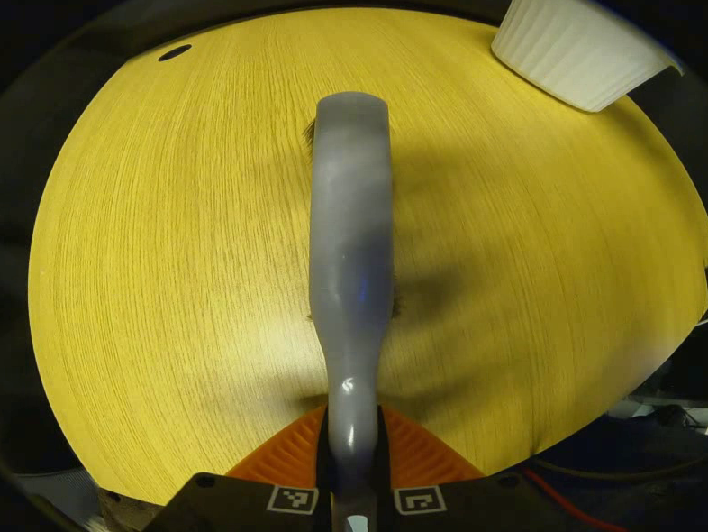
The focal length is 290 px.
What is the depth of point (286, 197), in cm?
16.0
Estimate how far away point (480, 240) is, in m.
0.169
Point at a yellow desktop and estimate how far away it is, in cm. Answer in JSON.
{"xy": [167, 260], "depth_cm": 14.9}
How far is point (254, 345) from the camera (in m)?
0.149
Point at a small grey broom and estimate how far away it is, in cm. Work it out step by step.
Pixel: (349, 251)
Endpoints: (314, 322), (387, 322)
Size in the image = 387 - 314 = 73 px
True size: about 2.9 cm
Depth = focal length * true size / size in the image = 290 * 2.9 / 73 = 11.5 cm
